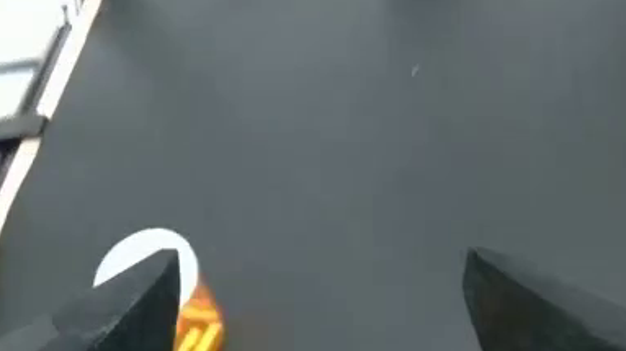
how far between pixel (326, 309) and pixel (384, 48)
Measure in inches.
8 in
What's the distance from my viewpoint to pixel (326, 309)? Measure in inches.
11 in
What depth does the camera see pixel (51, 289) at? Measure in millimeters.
304 mm
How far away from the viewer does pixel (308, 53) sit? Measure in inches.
16 in
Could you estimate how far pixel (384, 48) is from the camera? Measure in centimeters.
41 cm
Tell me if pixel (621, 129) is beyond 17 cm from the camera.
yes
